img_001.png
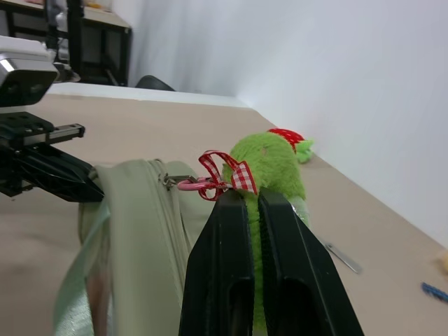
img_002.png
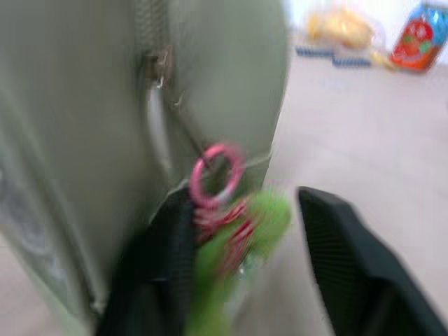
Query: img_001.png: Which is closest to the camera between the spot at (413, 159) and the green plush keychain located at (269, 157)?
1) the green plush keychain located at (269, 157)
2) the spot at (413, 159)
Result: 1
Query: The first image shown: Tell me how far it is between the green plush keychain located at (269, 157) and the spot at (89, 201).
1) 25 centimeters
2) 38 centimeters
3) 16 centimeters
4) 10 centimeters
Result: 3
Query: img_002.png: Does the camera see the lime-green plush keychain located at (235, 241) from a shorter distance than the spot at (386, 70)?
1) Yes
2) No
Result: 1
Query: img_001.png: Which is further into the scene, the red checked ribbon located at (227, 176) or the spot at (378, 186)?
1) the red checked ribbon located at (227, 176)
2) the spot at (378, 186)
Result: 2
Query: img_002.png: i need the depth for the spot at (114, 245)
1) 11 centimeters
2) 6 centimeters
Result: 2
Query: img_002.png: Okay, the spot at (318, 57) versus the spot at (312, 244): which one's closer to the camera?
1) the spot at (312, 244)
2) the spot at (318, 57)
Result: 1
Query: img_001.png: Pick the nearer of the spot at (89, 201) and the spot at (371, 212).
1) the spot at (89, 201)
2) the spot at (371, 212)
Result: 1
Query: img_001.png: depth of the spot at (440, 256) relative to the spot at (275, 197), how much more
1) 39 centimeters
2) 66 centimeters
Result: 1
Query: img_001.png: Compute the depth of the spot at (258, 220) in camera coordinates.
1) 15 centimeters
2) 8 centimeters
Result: 2
